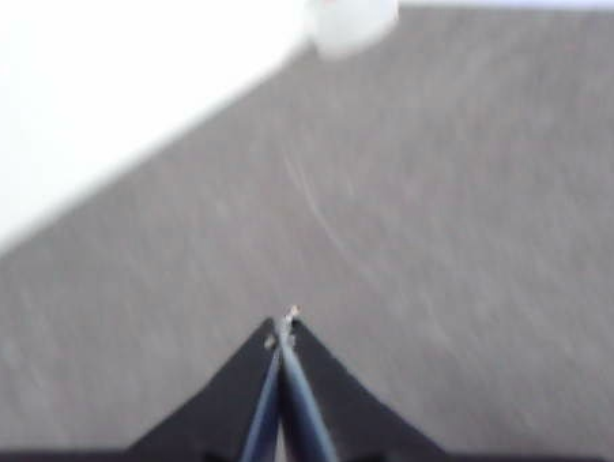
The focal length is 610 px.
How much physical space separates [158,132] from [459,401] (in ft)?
1.977

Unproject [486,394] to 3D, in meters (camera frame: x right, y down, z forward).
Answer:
(0.079, 0.072, 0.279)

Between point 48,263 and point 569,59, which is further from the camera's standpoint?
point 48,263

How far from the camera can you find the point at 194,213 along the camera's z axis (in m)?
0.567

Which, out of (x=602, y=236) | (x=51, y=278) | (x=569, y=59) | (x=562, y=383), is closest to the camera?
(x=562, y=383)

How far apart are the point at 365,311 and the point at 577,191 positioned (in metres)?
0.140

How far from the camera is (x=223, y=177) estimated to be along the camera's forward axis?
0.602m

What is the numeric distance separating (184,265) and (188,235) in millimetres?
47

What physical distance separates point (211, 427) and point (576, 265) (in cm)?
27.5

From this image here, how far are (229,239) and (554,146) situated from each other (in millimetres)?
249

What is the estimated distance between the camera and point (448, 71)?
1.883 ft

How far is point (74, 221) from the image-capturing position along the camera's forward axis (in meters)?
0.691

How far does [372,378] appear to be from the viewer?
31.4 cm

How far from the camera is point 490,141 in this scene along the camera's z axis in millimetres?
444

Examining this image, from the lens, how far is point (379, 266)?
38.4cm

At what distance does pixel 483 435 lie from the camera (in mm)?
263

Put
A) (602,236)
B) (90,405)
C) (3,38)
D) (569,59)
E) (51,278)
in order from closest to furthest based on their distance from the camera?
(602,236), (90,405), (569,59), (51,278), (3,38)

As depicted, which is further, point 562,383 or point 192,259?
point 192,259

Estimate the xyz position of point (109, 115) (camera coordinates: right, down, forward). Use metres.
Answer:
(-0.246, -0.144, 0.752)

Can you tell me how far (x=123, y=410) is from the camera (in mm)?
379

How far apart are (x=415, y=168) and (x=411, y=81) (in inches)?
6.60

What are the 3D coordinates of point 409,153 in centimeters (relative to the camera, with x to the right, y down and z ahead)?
(8.0, -6.1, 48.1)

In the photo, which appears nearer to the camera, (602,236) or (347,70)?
(602,236)
